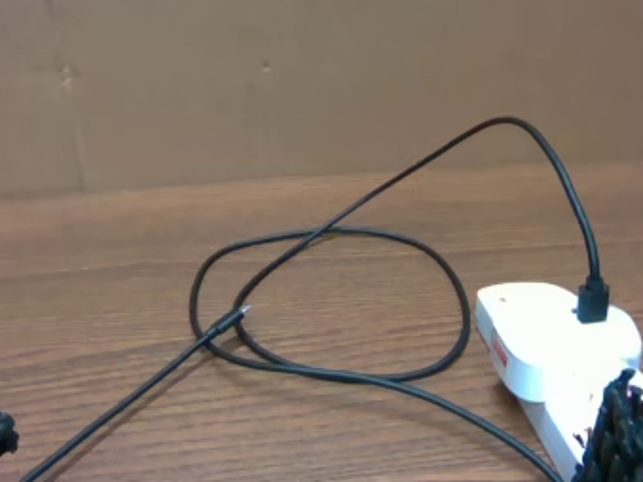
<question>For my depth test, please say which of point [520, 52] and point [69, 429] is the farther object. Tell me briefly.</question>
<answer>point [520, 52]</answer>
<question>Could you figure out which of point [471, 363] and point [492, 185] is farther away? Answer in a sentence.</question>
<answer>Point [492, 185] is further.</answer>
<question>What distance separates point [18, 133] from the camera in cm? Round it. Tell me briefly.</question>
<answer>Depth: 59 cm.</answer>
